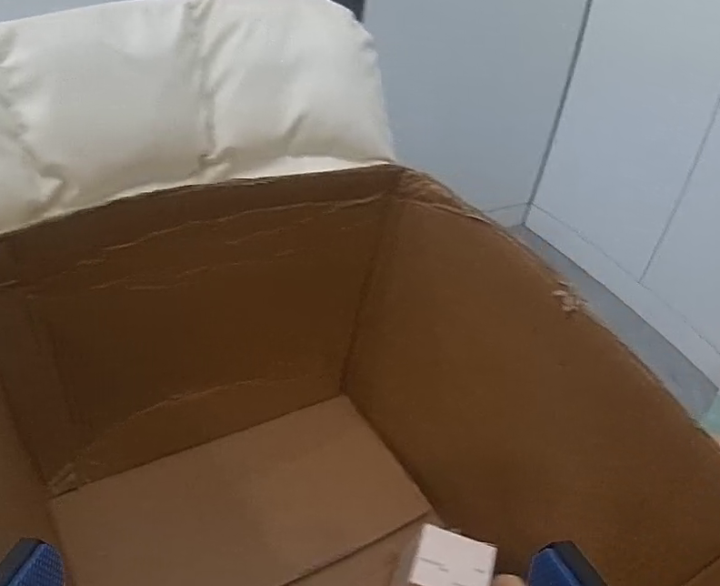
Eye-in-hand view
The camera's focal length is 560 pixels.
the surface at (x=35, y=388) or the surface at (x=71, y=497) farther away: the surface at (x=71, y=497)
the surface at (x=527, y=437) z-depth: 0.32 meters
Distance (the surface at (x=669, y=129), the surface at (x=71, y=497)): 1.48 meters
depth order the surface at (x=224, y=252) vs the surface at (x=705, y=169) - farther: the surface at (x=705, y=169)
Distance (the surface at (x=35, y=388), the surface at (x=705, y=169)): 1.45 meters
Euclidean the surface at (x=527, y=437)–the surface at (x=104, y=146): 0.38 meters
